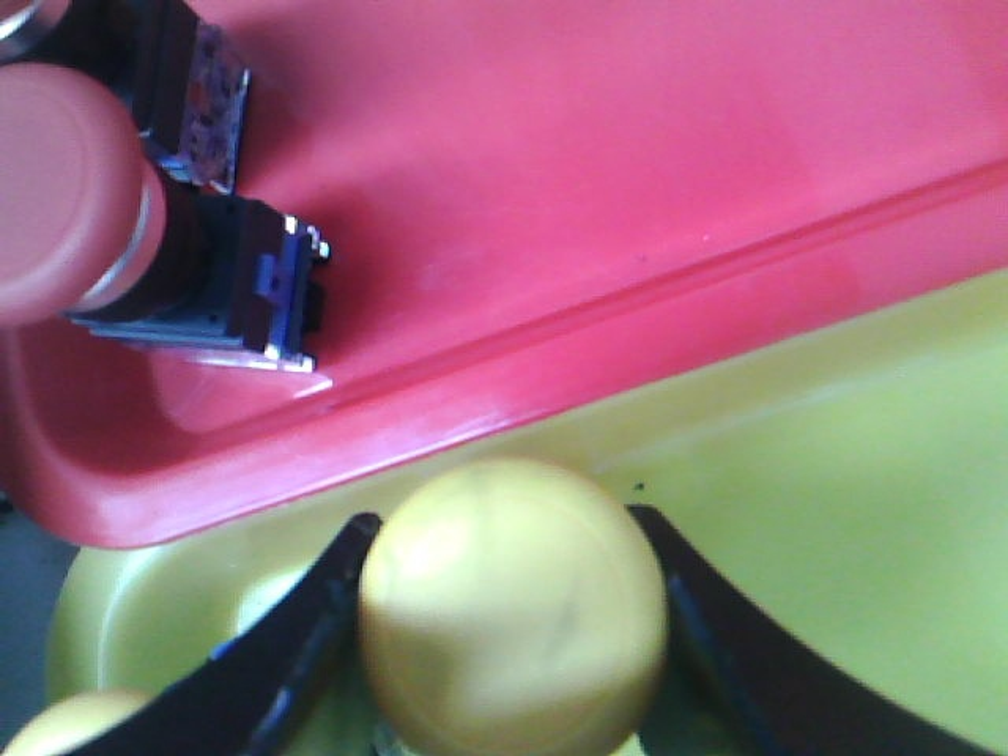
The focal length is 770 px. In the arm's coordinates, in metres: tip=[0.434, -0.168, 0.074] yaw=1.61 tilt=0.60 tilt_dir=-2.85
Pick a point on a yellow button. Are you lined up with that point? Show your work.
Yellow button: pixel (512, 622)
Where the gripper would land if lowered vertically: (519, 572)
Gap right in the picture ~ 0.004 m
Gap up in the picture ~ -0.004 m
Picture right, in the arm's axes = (cos(yaw), sin(yaw)) = (cos(1.61), sin(1.61)) = (-0.039, 0.999)
Picture up, in the arm's axes = (-sin(yaw), cos(yaw)) = (-0.999, -0.039)
Move = gap right * picture right + gap up * picture up = 0.004 * (-0.039, 0.999) + (-0.004) * (-0.999, -0.039) = (0.004, 0.004) m
Goal = tip + move = (0.434, -0.168) + (0.004, 0.004) = (0.438, -0.164) m
Length of the move = sqrt(0.004**2 + 0.004**2) = 0.006 m
Lined up (within 0.02 m)? 0.006 < 0.02, so yes
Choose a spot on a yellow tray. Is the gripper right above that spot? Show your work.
Yellow tray: pixel (821, 471)
Where the gripper would land if lowered vertically: (519, 572)
Gap right in the picture ~ 0.055 m
Gap up in the picture ~ 0.017 m
Picture right, in the arm's axes = (cos(yaw), sin(yaw)) = (cos(1.61), sin(1.61)) = (-0.039, 0.999)
Picture up, in the arm's axes = (-sin(yaw), cos(yaw)) = (-0.999, -0.039)
Move = gap right * picture right + gap up * picture up = 0.055 * (-0.039, 0.999) + 0.017 * (-0.999, -0.039) = (-0.019, 0.054) m
Goal = tip + move = (0.434, -0.168) + (-0.019, 0.054) = (0.415, -0.114) m
Length of the move = sqrt((-0.019)**2 + 0.054**2) = 0.057 m
Lined up (within 0.02 m)? 0.057 >= 0.02, so no
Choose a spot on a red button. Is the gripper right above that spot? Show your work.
Red button: pixel (63, 196)
Where the gripper would land if lowered vertically: (519, 572)
Gap right in the picture ~ -0.059 m
Gap up in the picture ~ 0.054 m
Picture right, in the arm's axes = (cos(yaw), sin(yaw)) = (cos(1.61), sin(1.61)) = (-0.039, 0.999)
Picture up, in the arm's axes = (-sin(yaw), cos(yaw)) = (-0.999, -0.039)
Move = gap right * picture right + gap up * picture up = -0.059 * (-0.039, 0.999) + 0.054 * (-0.999, -0.039) = (-0.052, -0.061) m
Goal = tip + move = (0.434, -0.168) + (-0.052, -0.061) = (0.382, -0.229) m
Length of the move = sqrt((-0.052)**2 + (-0.061)**2) = 0.080 m
Lined up (within 0.02 m)? 0.080 >= 0.02, so no
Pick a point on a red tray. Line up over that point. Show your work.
Red tray: pixel (629, 174)
Where the gripper would land if lowered vertically: (519, 572)
Gap right in the picture ~ 0.019 m
Gap up in the picture ~ 0.086 m
Picture right, in the arm's axes = (cos(yaw), sin(yaw)) = (cos(1.61), sin(1.61)) = (-0.039, 0.999)
Picture up, in the arm's axes = (-sin(yaw), cos(yaw)) = (-0.999, -0.039)
Move = gap right * picture right + gap up * picture up = 0.019 * (-0.039, 0.999) + 0.086 * (-0.999, -0.039) = (-0.087, 0.016) m
Goal = tip + move = (0.434, -0.168) + (-0.087, 0.016) = (0.347, -0.152) m
Length of the move = sqrt((-0.087)**2 + 0.016**2) = 0.088 m
Lined up already (within 0.02 m)? 0.088 >= 0.02, so no
